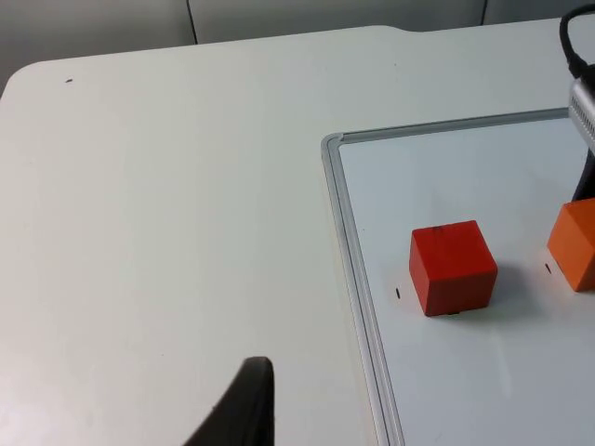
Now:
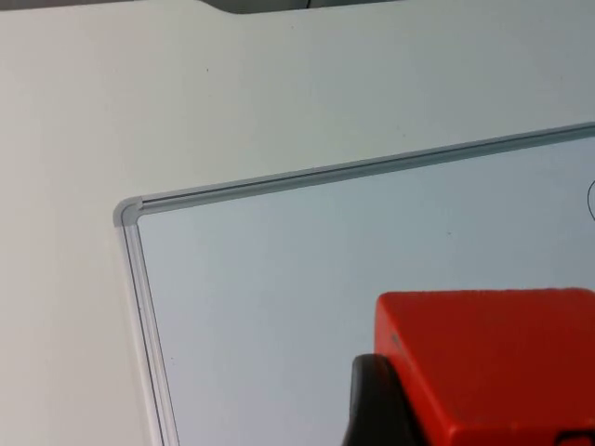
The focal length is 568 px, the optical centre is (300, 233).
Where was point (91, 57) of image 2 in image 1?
[310, 59]
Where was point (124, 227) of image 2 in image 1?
[328, 150]
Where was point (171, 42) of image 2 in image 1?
[369, 49]
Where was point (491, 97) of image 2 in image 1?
out of view
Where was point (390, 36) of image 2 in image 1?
[554, 40]
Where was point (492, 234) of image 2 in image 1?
out of view
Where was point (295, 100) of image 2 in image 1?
[468, 80]
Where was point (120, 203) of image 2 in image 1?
[327, 136]
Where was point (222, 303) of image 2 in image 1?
[404, 199]
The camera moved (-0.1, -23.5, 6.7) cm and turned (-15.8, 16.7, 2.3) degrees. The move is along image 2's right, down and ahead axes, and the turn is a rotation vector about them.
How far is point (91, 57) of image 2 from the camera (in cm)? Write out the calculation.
Match in image 1: (310, 59)
Lens distortion: small
With the camera's turn undone = (310, 59) rotated by (15.8, -16.7, -2.3) degrees = (116, -144)
Shift in y = -144 - 57 = -201 px
Pixels from centre = -144 - 233 = -377 px
Depth = (focal length × move down - pixels from centre × move ahead) / shift = (568 × (-23.5) - (-377) × 6.7) / (-201) = (-13348 - (-2525.9)) / (-201) = -10822.1 / (-201) = 53.8 cm
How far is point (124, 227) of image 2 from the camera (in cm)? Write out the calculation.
Match in image 1: (328, 150)
Lens distortion: small
With the camera's turn undone = (328, 150) rotated by (15.8, -16.7, -2.3) degrees = (146, -26)
Shift in y = -26 - 227 = -253 px
Pixels from centre = -26 - 233 = -259 px
Depth = (focal length × move down - pixels from centre × move ahead) / shift = (568 × (-23.5) - (-259) × 6.7) / (-253) = (-13348 - (-1735.3)) / (-253) = -11612.7 / (-253) = 45.9 cm
